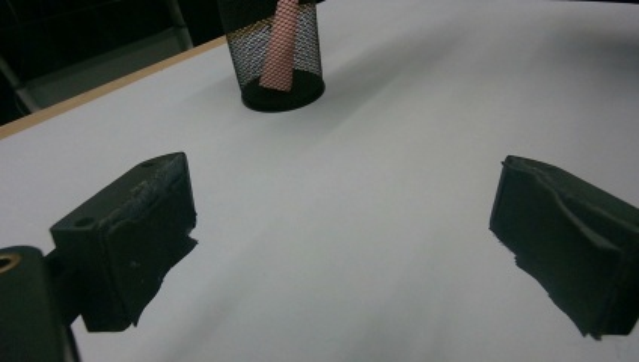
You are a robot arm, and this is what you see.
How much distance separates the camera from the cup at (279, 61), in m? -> 0.278 m from the camera.
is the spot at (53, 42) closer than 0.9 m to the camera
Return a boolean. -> False
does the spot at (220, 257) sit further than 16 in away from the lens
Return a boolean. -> False
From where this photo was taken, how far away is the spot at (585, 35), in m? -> Depth: 0.371 m.
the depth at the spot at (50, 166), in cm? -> Roughly 26.9 cm from the viewpoint.
